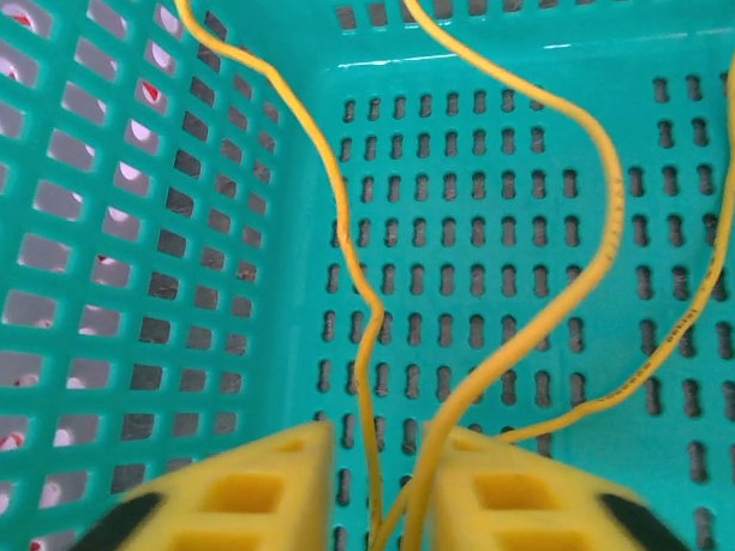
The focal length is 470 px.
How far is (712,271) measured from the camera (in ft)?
0.392

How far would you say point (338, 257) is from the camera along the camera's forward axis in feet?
0.497

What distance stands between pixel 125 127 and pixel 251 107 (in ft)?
0.155

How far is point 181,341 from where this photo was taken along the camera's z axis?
0.116m

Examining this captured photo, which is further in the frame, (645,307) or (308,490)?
(645,307)

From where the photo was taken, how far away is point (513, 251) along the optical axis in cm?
13.7

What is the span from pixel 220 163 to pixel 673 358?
13.2cm

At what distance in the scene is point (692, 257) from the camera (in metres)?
0.125

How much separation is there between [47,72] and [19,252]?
35 millimetres

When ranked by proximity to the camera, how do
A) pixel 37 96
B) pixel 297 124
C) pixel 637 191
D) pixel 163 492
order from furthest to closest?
pixel 297 124 → pixel 637 191 → pixel 37 96 → pixel 163 492

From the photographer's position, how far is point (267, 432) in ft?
0.467

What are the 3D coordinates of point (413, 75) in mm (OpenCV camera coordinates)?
(16, -69, 159)

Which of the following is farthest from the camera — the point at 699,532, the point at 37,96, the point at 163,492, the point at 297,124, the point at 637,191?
the point at 297,124

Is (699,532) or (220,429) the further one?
(220,429)

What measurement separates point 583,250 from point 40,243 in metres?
0.184

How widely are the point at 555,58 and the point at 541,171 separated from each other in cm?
3.9

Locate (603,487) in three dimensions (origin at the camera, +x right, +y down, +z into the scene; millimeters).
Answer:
(34, 30, 67)

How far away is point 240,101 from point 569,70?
0.103 metres

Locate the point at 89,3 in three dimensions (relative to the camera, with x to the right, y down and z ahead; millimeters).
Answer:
(-58, -57, 97)

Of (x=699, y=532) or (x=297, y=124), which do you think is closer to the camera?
(x=699, y=532)

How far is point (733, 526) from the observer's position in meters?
0.109

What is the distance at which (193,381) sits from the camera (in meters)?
0.138

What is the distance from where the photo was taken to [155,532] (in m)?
0.057
